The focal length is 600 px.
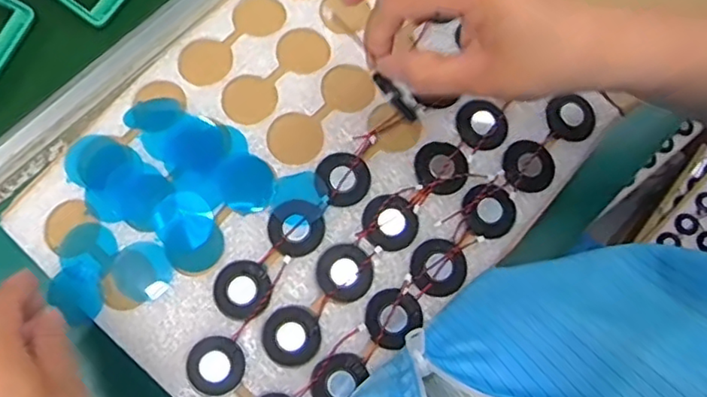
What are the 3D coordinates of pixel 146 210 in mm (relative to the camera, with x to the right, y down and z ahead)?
(-125, 7, 361)

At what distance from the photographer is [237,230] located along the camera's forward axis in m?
0.361

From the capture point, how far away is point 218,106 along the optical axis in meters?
0.378

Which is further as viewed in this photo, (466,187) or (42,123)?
(42,123)

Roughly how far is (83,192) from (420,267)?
0.210 metres

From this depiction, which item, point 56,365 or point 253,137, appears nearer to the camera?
point 56,365

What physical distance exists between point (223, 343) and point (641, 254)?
0.231 m

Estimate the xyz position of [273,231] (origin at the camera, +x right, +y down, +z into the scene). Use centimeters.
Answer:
(-4.8, 2.0, 35.9)

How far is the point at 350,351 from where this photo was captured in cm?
34.9

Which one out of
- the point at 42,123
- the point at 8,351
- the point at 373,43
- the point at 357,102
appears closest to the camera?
the point at 8,351

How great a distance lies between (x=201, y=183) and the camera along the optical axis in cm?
36.4

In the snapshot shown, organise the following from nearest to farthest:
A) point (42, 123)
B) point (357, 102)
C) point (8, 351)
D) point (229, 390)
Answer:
point (8, 351)
point (229, 390)
point (357, 102)
point (42, 123)

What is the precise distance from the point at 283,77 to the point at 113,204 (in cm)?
13.1

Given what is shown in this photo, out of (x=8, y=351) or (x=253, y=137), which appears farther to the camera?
(x=253, y=137)

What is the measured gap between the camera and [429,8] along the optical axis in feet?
0.931

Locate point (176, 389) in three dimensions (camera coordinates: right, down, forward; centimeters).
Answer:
(-10.1, 10.9, 34.1)

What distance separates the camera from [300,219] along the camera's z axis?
1.181 feet

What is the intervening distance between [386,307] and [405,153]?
95 millimetres

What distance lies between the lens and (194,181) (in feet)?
1.192

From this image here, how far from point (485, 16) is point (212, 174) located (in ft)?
0.608

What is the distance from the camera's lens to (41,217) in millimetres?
364

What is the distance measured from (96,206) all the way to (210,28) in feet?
0.444

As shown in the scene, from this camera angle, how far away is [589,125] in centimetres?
39.6
